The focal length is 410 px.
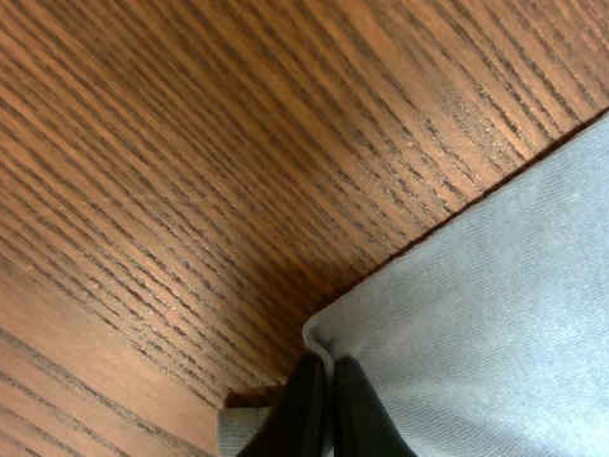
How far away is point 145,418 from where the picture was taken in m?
0.10

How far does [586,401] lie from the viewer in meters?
0.10

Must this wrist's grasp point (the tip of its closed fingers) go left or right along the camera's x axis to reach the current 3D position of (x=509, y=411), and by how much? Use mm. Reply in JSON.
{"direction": "right", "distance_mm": 45}

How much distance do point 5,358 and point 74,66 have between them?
0.07 metres

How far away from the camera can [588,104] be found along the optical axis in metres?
0.08

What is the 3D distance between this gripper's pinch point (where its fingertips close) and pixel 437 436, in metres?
0.03

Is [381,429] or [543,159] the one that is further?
[543,159]

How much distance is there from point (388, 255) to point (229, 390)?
1.96 inches

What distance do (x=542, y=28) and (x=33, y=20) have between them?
9.7 centimetres

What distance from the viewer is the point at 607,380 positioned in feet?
0.31

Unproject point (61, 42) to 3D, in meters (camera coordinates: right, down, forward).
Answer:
(-0.046, -0.035, 0.081)

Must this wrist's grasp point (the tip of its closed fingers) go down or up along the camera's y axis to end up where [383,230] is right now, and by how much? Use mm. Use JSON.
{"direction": "up", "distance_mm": 34}

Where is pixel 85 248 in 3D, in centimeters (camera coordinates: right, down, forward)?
(-4.7, 0.4, 9.1)

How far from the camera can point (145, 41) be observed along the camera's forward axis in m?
0.08

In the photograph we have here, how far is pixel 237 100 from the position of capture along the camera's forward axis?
82 mm

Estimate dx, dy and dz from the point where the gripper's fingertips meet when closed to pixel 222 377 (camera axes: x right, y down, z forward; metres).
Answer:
(-0.024, 0.001, 0.003)

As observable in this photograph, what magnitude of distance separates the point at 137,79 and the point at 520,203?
0.08 m

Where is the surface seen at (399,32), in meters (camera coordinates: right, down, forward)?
(0.018, -0.038, 0.078)

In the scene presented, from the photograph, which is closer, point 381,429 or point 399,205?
point 381,429

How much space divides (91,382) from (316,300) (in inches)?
2.24

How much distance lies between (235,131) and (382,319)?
52mm

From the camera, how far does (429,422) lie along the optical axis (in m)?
0.10

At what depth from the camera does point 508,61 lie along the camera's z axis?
0.08m

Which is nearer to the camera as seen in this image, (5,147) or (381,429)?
(381,429)

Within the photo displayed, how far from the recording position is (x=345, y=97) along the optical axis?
0.266 ft
